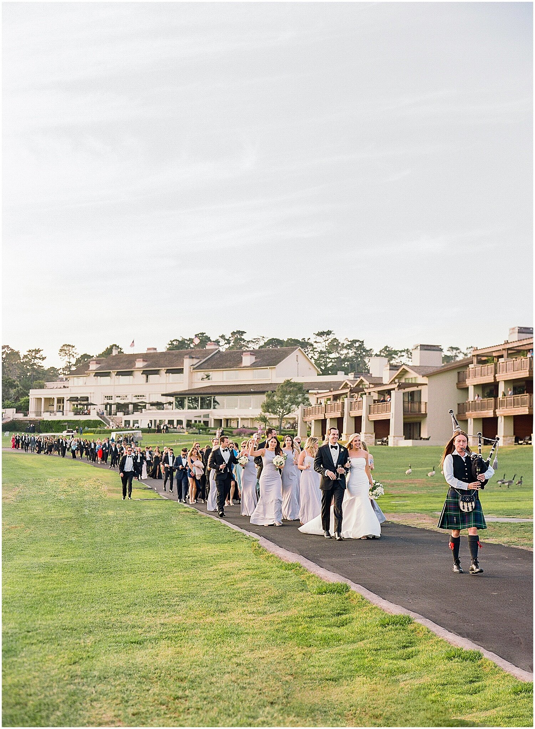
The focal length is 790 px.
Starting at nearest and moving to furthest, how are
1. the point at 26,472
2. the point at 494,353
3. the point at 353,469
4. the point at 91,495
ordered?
the point at 353,469 < the point at 91,495 < the point at 26,472 < the point at 494,353

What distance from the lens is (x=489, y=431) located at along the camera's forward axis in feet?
176

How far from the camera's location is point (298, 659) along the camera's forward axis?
20.9 feet

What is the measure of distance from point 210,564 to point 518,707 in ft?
19.9

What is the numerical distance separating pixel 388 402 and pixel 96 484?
31446mm

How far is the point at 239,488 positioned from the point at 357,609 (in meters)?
16.5

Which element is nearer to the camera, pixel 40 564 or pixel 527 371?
pixel 40 564

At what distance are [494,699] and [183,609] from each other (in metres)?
3.47

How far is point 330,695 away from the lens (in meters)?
5.62

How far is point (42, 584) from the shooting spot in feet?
31.0

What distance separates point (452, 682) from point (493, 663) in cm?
52

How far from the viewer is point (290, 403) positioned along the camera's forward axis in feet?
226

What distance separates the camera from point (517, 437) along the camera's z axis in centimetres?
4988

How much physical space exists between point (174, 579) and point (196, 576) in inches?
11.3

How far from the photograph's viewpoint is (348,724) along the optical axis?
5.20 m

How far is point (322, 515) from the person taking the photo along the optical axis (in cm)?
1430

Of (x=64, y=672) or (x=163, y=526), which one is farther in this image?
(x=163, y=526)

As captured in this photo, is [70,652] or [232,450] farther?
[232,450]

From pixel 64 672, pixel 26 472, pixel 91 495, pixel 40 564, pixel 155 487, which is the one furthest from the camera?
pixel 26 472

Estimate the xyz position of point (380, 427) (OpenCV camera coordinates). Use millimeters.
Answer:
(9032, 5037, 63000)

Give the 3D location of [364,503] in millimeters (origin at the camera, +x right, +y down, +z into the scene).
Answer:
(1752, 2505, 14195)

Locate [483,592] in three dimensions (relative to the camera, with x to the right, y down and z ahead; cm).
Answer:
(247, 261, 901)

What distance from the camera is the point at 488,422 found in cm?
5369
